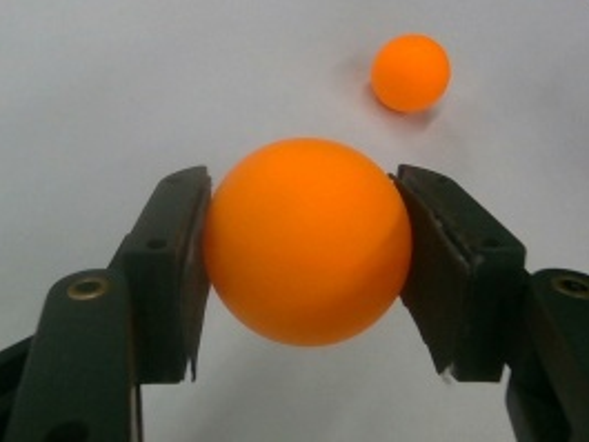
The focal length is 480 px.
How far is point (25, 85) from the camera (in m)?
0.212
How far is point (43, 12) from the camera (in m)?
0.240
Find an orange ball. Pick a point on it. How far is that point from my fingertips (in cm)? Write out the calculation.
Where the fingertips would meet: pixel (297, 207), depth: about 11.4 cm
Orange ball: pixel (305, 229), depth: about 6.9 cm
Forward = object depth - fingertip depth = 6.9 - 11.4 = -4.5 cm
Right of the fingertips: about -0.3 cm
Down from the fingertips: about 0.0 cm
Straight-line distance = sqrt(forward^2 + right^2 + down^2) = sqrt((-4.5)^2 + (-0.3)^2 + 0.0^2) = 4.5 cm
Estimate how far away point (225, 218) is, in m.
0.076
